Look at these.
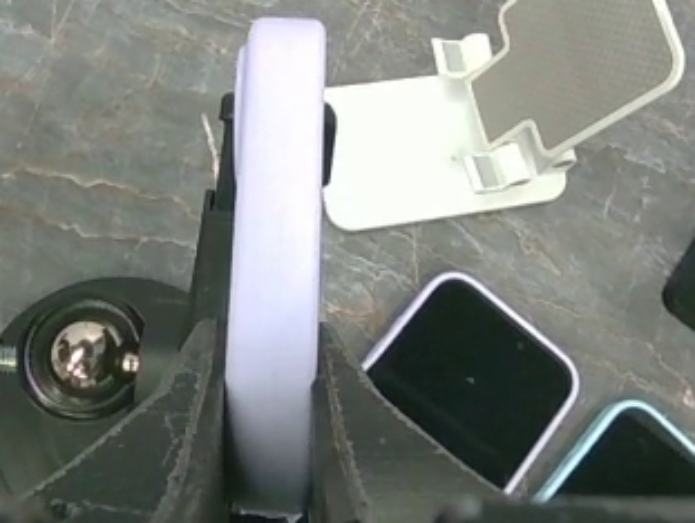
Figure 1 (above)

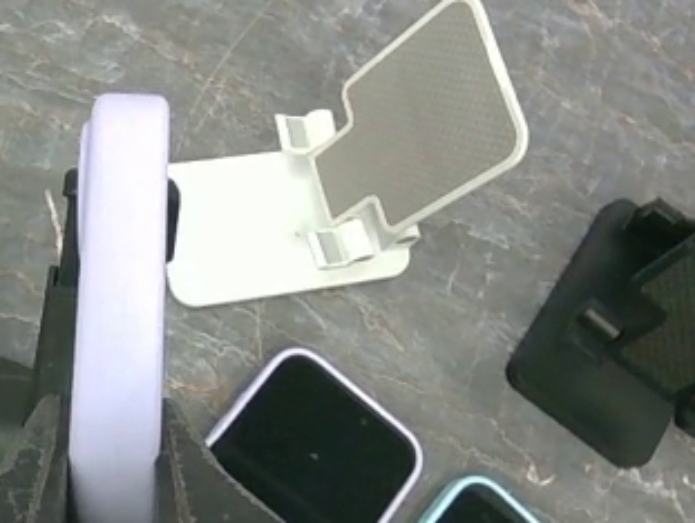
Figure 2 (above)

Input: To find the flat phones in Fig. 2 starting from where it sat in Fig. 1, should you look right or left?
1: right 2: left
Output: 2
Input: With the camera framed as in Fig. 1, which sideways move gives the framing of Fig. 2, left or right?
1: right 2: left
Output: 1
